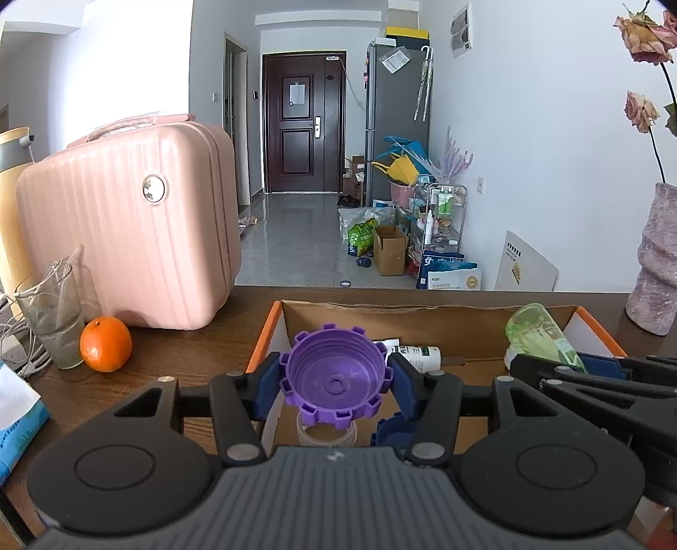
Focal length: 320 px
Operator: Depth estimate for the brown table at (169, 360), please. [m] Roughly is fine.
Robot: 0.31 m
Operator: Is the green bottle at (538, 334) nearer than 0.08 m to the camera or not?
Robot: Nope
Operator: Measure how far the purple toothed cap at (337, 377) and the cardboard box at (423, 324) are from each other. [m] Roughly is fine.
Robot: 0.17 m
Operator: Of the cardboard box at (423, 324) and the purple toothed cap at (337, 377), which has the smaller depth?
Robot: The purple toothed cap
